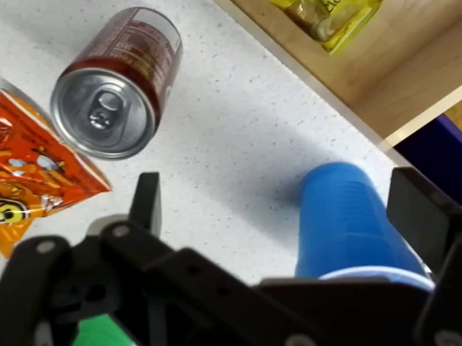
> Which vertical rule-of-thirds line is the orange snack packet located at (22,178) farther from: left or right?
right
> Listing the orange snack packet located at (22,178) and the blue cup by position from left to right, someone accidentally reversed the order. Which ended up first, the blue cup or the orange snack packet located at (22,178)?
the blue cup
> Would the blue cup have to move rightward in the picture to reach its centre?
no
